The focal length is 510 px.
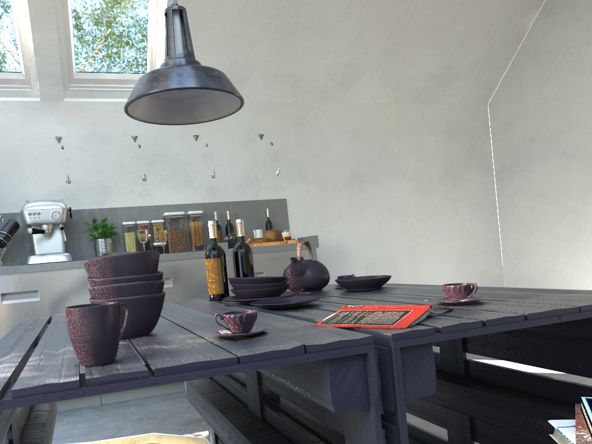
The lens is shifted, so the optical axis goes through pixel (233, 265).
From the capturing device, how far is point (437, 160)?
513cm

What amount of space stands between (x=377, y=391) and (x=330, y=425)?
0.82ft

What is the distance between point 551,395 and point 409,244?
361 centimetres

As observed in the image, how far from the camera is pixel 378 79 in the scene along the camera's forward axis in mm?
4740

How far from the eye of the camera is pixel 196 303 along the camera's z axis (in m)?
2.14

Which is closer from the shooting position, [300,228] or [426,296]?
[426,296]

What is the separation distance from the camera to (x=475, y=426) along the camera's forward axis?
1862 millimetres

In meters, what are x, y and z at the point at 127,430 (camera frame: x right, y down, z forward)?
(-0.64, 0.99, 3.02)

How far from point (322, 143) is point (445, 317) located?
12.6 feet

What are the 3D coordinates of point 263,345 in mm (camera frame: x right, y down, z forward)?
(57, 157, 991)

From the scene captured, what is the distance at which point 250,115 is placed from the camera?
4.55 metres

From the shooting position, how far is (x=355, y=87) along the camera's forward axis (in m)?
4.74

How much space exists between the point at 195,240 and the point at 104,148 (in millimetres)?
1060

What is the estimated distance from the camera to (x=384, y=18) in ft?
14.1

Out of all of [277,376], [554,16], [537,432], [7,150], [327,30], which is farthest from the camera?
[554,16]

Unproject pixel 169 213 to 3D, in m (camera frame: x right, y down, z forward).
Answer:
(-0.52, -0.43, 4.18)

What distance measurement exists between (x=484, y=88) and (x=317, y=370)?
521 centimetres

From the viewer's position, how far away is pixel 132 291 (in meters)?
1.21

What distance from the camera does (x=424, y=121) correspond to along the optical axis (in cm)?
510

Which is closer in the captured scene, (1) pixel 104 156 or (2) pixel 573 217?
(1) pixel 104 156

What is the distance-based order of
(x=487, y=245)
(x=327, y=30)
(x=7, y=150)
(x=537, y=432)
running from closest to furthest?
(x=537, y=432) → (x=7, y=150) → (x=327, y=30) → (x=487, y=245)

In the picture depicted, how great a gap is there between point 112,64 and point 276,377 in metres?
3.65

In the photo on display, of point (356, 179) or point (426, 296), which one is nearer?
point (426, 296)
